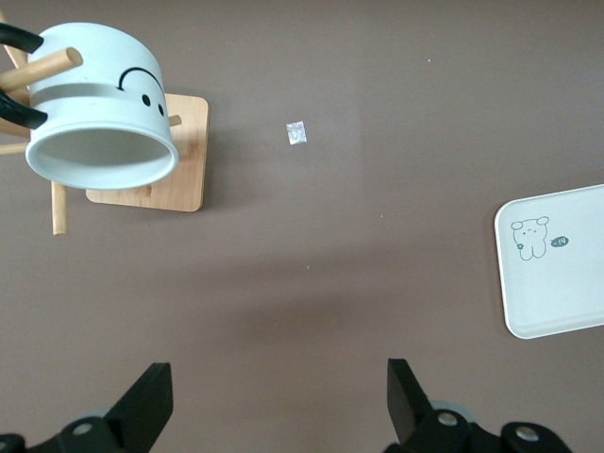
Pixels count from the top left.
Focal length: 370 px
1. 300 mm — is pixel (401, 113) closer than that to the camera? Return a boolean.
False
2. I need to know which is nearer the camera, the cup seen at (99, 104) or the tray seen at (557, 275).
The cup.
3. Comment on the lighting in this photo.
The lighting is soft and somewhat dim, with faint shadows on the surface.
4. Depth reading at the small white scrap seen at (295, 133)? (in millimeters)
530 mm.
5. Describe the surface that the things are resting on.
It is a plain, smooth, brownish-grey surface.
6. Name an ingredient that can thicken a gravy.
Cornstarch
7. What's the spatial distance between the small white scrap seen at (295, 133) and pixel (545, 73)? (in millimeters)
381 mm.
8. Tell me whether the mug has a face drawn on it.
Yes, it does.
